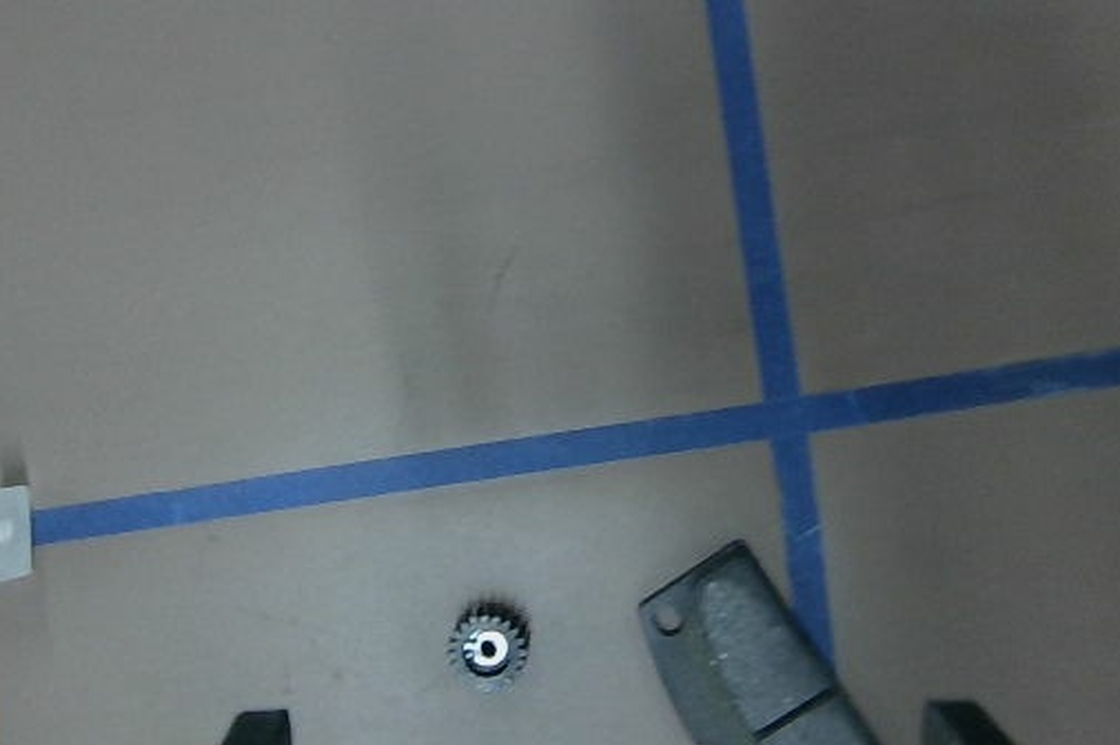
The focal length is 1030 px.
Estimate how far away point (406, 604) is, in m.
0.288
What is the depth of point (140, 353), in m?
0.290
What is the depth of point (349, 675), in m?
0.290
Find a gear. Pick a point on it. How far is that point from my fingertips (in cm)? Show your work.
Where the fingertips would meet: pixel (600, 727), depth ≈ 16.0 cm
Gear: pixel (486, 648), depth ≈ 28.6 cm
Forward = object depth - fingertip depth = 28.6 - 16.0 = 12.6 cm
Right of the fingertips ≈ -2.2 cm
Down from the fingertips ≈ 2.3 cm
Distance = √(forward² + right² + down²) = √(12.6² + (-2.2)² + 2.3²) = 13.0 cm
